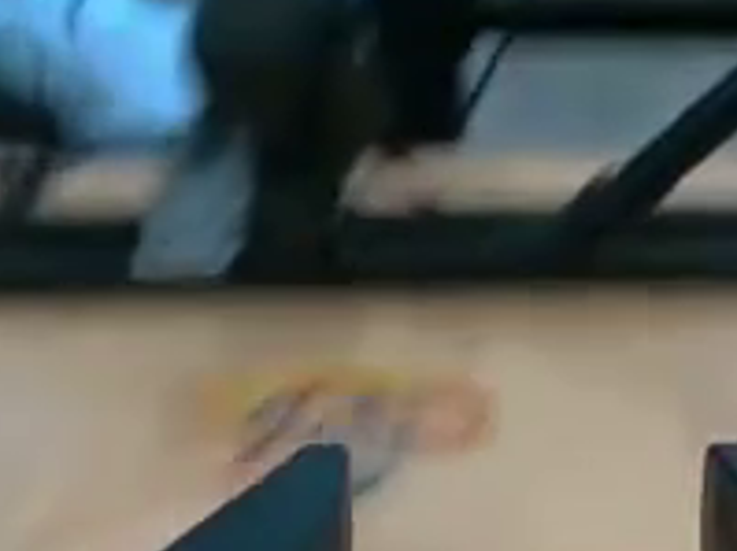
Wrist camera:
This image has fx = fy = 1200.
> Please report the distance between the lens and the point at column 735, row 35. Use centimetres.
91.9
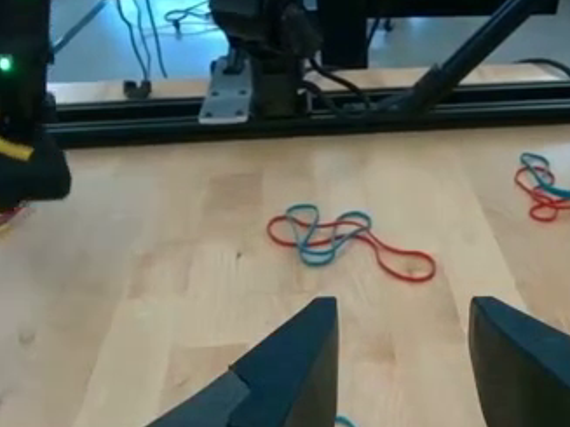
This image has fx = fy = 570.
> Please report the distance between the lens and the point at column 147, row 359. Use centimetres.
36.2
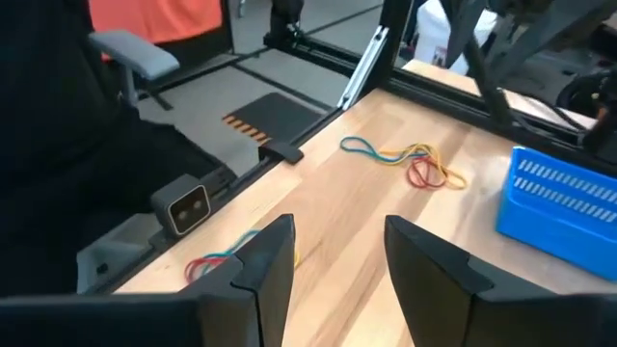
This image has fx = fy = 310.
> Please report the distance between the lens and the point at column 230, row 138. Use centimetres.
178.8
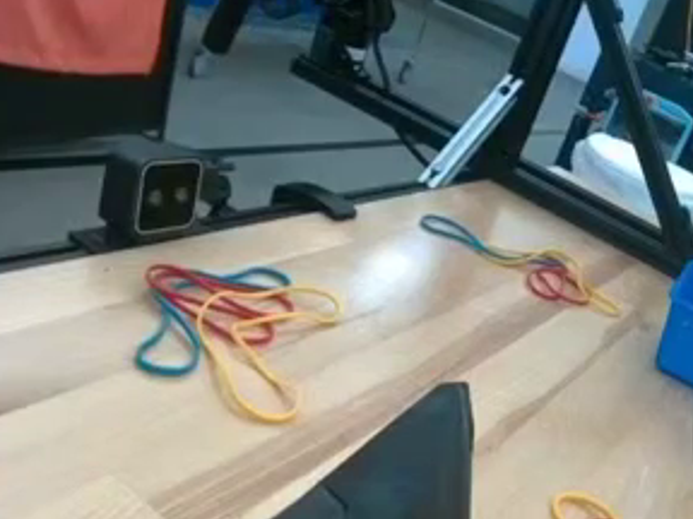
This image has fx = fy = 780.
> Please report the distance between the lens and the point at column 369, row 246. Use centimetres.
57.0
